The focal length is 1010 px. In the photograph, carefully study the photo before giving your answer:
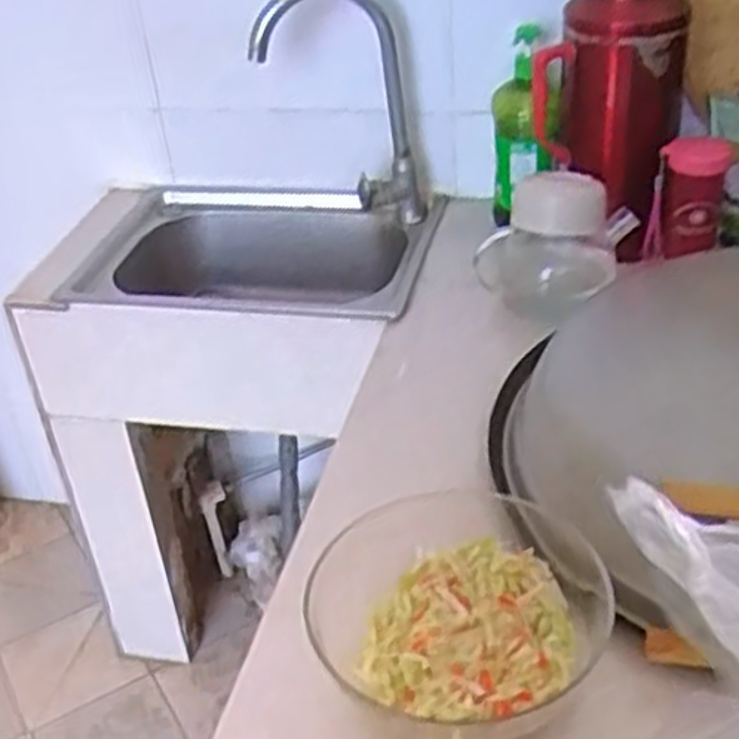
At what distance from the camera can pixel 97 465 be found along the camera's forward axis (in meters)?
1.452

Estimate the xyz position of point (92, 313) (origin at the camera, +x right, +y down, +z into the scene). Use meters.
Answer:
(-0.350, -0.070, 1.286)

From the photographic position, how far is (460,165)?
1425mm

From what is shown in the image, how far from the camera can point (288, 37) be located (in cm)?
125.7

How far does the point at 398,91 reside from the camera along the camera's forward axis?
1.330 m

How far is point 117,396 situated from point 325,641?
0.684 m

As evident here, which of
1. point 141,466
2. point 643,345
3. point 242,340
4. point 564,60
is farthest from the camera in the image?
point 141,466

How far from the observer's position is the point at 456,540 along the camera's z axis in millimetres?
825

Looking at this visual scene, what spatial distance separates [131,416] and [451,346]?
0.480 meters

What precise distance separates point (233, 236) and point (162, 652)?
68.6cm

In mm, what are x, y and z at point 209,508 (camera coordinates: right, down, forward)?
(-268, 233, 1694)

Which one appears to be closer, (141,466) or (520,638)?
(520,638)

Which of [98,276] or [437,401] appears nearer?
[437,401]

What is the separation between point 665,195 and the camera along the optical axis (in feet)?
3.888

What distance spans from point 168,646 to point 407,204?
2.613 feet

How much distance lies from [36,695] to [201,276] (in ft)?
2.415

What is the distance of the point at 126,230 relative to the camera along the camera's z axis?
137.9 cm

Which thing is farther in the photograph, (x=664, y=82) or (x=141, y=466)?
(x=141, y=466)

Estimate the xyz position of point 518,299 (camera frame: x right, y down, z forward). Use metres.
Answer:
(0.175, -0.083, 1.187)

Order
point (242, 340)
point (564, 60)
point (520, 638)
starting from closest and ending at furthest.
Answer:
1. point (520, 638)
2. point (564, 60)
3. point (242, 340)

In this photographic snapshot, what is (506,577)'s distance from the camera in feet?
2.638

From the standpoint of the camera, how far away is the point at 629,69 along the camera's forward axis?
117.5 cm

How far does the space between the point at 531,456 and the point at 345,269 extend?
2.007 ft
